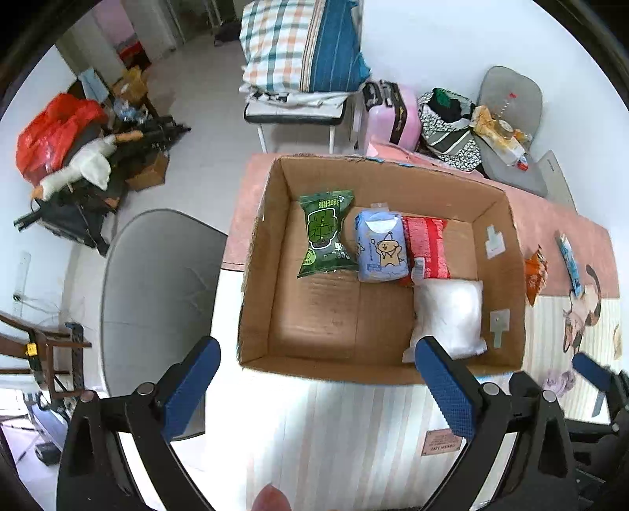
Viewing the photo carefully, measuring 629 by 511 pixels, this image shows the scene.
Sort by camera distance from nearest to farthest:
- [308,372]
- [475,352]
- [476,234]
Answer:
[308,372], [475,352], [476,234]

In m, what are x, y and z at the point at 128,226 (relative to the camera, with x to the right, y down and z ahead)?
(-0.266, -0.056, 0.261)

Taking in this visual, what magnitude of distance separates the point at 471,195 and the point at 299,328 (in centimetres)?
31.7

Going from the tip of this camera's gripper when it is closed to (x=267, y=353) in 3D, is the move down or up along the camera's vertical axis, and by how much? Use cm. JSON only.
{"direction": "down", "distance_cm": 8.4}

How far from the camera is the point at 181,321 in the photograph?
341mm

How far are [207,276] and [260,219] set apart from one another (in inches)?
8.65

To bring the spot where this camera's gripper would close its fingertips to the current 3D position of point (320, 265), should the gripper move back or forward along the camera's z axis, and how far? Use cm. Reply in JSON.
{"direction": "forward", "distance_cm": 18.3}

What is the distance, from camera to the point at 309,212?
33.2cm

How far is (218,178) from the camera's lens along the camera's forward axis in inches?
49.90

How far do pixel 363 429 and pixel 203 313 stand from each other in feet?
1.08

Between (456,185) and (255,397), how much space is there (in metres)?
0.41

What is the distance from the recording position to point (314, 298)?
335 millimetres

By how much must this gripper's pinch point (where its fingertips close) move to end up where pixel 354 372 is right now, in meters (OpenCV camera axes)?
(0.043, 0.084, 0.117)

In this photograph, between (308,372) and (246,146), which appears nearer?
(308,372)

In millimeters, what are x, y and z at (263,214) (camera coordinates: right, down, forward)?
(-61, -59, 268)

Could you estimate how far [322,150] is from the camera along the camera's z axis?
129.2cm

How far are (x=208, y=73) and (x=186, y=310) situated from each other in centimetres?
261.0

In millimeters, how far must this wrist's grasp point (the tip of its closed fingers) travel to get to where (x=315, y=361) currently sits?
189

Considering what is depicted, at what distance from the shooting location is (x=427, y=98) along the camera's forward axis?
81.1 cm

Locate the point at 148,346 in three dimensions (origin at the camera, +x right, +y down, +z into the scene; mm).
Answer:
(-239, 114, 269)

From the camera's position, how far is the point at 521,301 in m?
0.22

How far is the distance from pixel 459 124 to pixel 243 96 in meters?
1.57

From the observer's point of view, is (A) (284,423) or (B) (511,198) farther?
(B) (511,198)

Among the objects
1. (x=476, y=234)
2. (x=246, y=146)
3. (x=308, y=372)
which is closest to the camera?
(x=308, y=372)

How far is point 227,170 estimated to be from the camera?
4.200ft

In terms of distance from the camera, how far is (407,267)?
1.055 ft

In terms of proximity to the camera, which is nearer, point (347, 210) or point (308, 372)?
point (308, 372)
